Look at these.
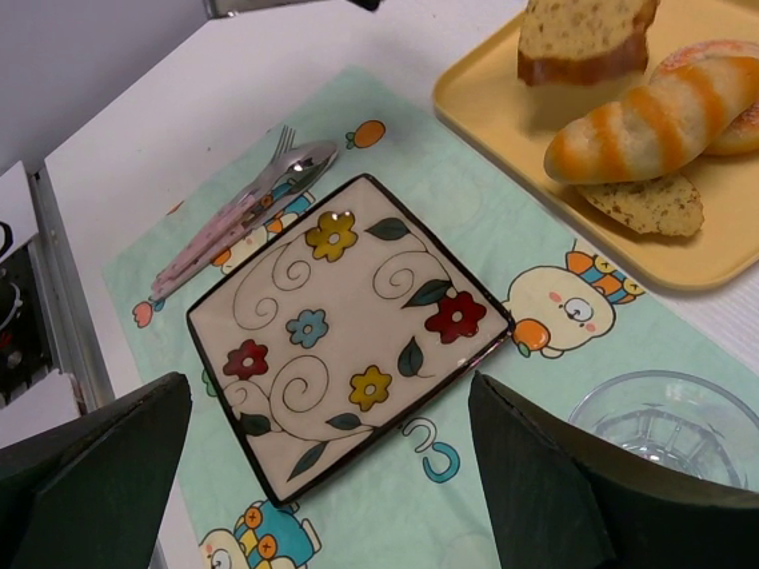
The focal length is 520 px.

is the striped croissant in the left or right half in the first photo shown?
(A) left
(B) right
(B)

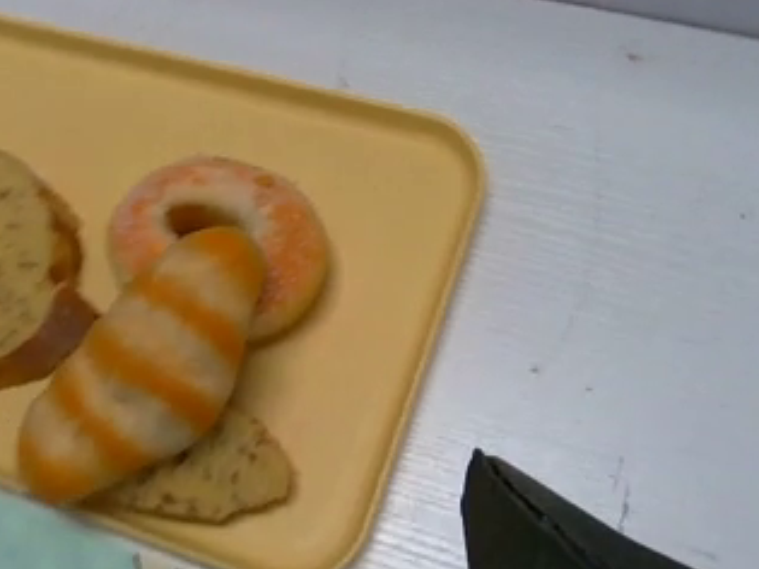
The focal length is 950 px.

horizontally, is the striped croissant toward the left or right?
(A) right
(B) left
(B)

